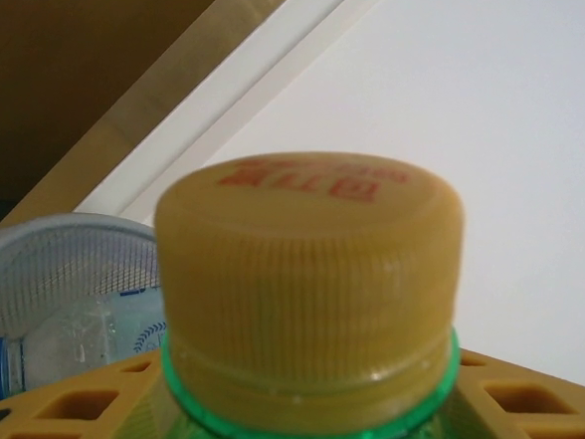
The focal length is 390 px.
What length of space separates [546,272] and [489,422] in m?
0.570

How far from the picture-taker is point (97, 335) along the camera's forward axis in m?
0.190

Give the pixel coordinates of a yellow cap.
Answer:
(310, 254)

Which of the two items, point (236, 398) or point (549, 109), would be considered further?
point (549, 109)

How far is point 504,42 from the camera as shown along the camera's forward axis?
1.468 ft

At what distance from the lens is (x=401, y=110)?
0.454m

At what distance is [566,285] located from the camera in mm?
536

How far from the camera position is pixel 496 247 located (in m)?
0.510

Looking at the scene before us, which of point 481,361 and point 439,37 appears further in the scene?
point 439,37

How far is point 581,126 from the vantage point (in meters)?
0.481

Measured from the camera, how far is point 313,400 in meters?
0.060

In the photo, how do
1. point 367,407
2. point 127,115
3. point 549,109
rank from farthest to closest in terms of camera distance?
point 549,109 → point 127,115 → point 367,407

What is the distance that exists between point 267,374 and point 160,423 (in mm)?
32

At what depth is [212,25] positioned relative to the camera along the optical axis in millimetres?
398

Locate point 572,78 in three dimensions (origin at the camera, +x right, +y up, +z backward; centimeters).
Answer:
(34.2, 17.2, -46.5)

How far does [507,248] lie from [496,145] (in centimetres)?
13.9

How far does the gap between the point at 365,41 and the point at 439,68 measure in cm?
9.3

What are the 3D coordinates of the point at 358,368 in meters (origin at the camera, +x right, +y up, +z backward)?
(0.010, -0.023, -0.060)
